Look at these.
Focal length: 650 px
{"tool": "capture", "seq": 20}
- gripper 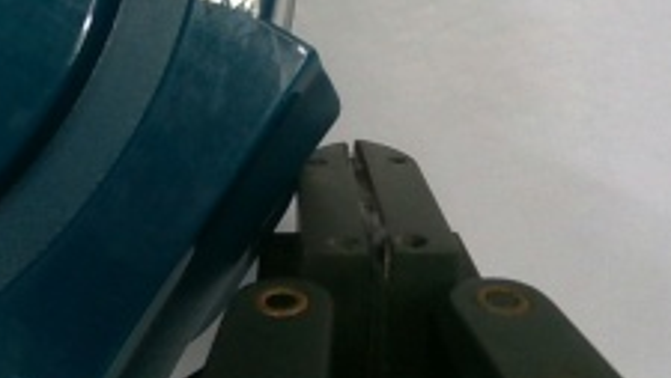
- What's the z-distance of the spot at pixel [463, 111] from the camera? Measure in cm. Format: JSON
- {"result_cm": 14.6}
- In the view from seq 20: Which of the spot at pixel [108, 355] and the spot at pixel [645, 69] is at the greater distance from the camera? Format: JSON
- {"result": "spot at pixel [645, 69]"}
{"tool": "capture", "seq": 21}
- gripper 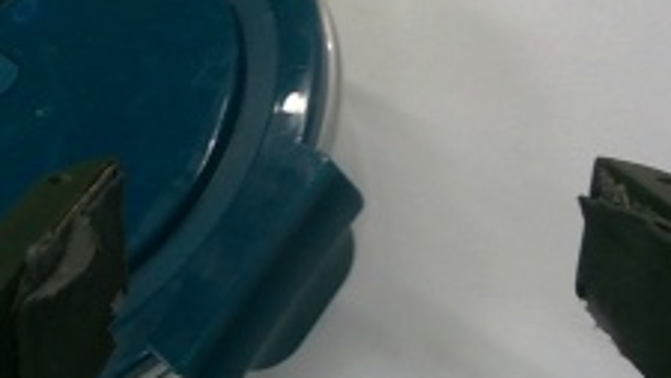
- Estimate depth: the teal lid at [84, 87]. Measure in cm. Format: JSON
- {"result_cm": 15.9}
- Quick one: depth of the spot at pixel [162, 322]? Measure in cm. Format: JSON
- {"result_cm": 12.2}
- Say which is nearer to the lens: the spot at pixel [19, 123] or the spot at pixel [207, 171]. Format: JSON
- {"result": "spot at pixel [207, 171]"}
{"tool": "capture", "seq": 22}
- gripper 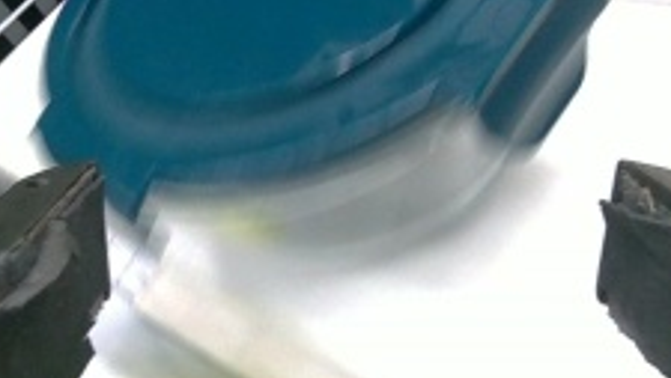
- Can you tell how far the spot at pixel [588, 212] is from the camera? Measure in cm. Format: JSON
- {"result_cm": 38.3}
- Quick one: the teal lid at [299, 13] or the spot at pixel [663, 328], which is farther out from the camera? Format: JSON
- {"result": "teal lid at [299, 13]"}
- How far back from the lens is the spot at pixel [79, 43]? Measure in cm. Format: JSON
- {"result_cm": 18.4}
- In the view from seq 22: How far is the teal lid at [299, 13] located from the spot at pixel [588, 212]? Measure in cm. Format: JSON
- {"result_cm": 27.8}
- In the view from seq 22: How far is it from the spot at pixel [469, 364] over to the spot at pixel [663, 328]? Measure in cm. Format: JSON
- {"result_cm": 27.7}
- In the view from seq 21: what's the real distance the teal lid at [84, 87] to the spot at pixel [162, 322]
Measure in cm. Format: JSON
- {"result_cm": 7.0}
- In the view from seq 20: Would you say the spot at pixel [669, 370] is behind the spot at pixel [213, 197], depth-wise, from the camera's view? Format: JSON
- {"result": true}
